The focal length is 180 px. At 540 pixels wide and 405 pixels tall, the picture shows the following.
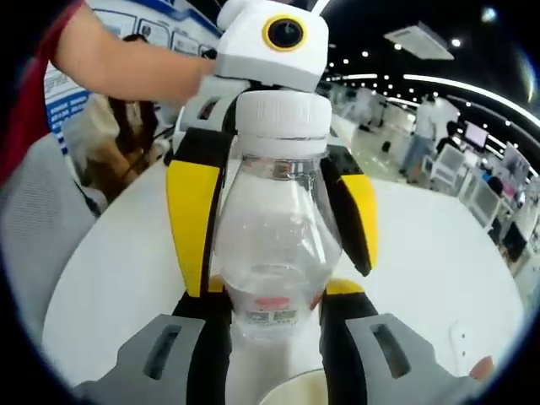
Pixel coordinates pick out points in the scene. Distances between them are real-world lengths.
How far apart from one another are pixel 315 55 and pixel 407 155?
11.370 feet

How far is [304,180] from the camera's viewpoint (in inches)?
2.49

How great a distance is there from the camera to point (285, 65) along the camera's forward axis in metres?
0.09

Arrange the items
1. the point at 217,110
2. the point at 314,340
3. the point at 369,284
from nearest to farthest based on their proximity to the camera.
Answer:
the point at 217,110 < the point at 314,340 < the point at 369,284

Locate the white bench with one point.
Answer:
[439, 253]

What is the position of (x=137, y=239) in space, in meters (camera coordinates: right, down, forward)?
(-0.194, 0.057, 0.195)

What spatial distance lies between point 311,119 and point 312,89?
0.08 m

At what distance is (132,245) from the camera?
0.18 metres

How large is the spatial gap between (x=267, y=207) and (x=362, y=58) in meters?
5.31

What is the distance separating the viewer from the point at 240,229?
0.07 meters

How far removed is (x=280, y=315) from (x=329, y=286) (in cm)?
3.3

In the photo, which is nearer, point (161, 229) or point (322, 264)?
point (322, 264)

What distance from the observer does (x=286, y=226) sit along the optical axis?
62mm

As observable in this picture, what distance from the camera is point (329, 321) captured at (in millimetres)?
63

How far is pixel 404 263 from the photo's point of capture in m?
0.21

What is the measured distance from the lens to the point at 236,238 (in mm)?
66

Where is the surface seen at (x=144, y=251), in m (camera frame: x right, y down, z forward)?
(-0.169, 0.069, 0.183)

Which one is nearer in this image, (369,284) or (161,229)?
(369,284)
